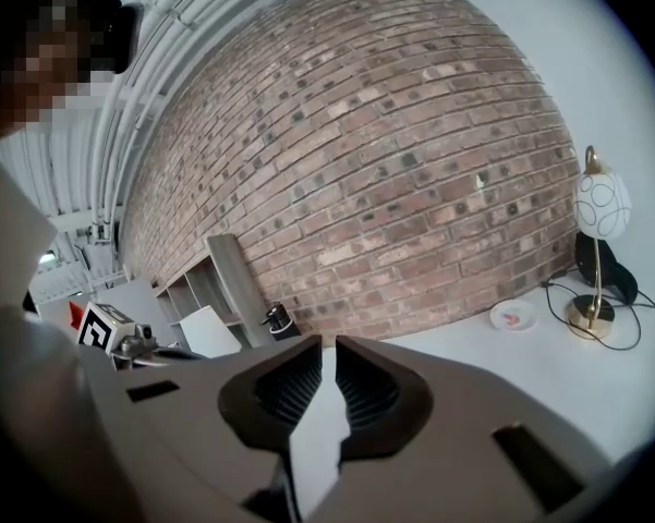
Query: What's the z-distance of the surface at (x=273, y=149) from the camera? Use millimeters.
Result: 484 mm.
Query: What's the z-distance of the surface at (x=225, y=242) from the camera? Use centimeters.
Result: 57.6 cm.
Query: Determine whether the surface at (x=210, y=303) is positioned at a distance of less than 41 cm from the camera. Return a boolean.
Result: False
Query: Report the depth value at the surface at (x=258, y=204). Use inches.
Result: 21.9 in.
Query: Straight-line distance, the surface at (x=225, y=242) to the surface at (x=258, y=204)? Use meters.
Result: 0.201 m.
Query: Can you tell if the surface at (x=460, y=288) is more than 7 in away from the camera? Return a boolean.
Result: True
